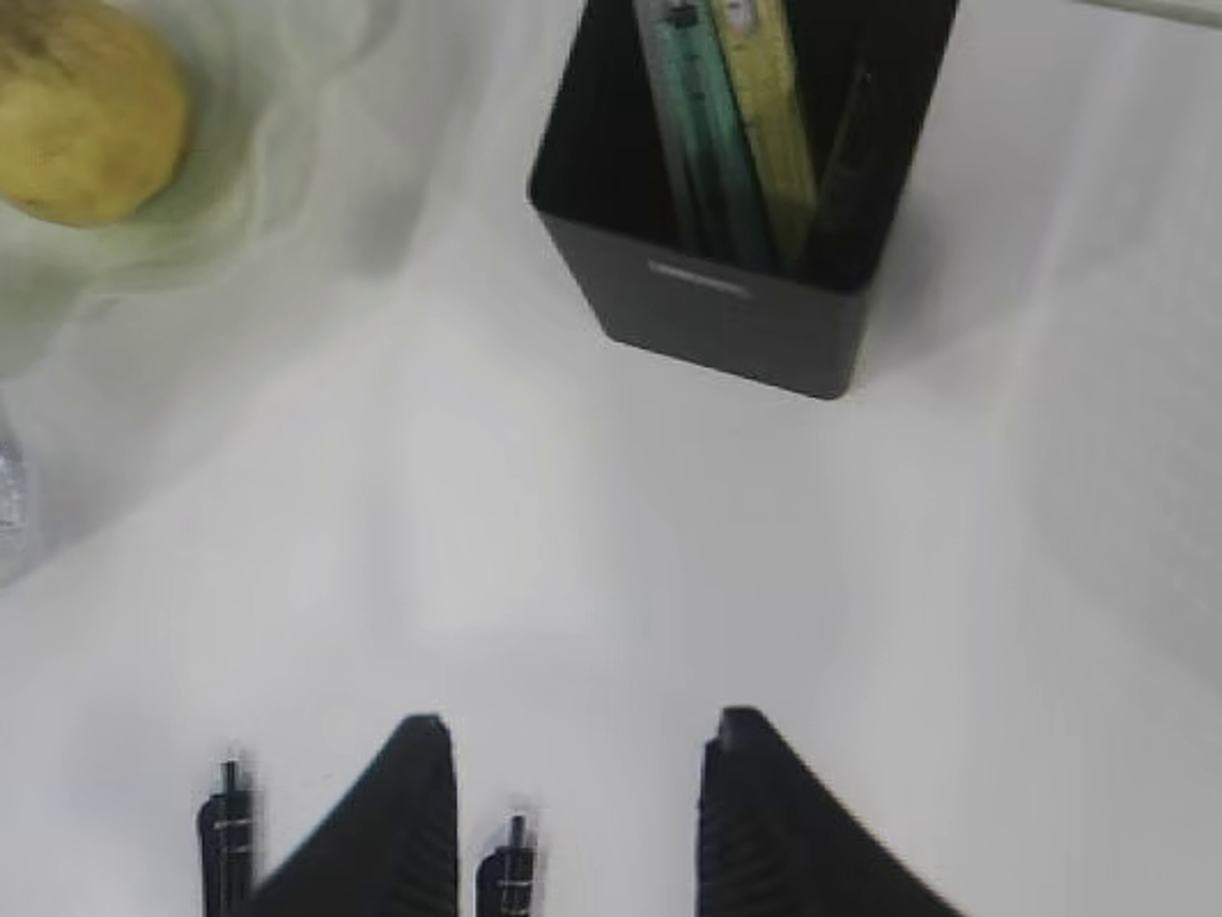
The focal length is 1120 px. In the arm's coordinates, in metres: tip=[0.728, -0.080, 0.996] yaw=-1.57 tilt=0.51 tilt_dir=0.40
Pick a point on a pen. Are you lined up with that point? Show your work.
Pen: at (508, 872)
Spot straight below the gripper: (710, 625)
Gap right in the picture ≈ -0.056 m
Gap up in the picture ≈ -0.069 m
Picture right, in the arm's axes = (cos(yaw), sin(yaw)) = (cos(-1.57), sin(-1.57)) = (0.001, -1.000)
Picture up, in the arm's axes = (-sin(yaw), cos(yaw)) = (1.000, 0.001)
Move = gap right × picture right + gap up × picture up = -0.056 × (0.001, -1.000) + (-0.069) × (1.000, 0.001) = (-0.069, 0.056) m
Target = tip + move = (0.728, -0.080) + (-0.069, 0.056) = (0.659, -0.024) m
Length of the move = √((-0.069)² + 0.056²) = 0.089 m
Lined up (within 0.02 m)? 0.089 ≥ 0.02, so no
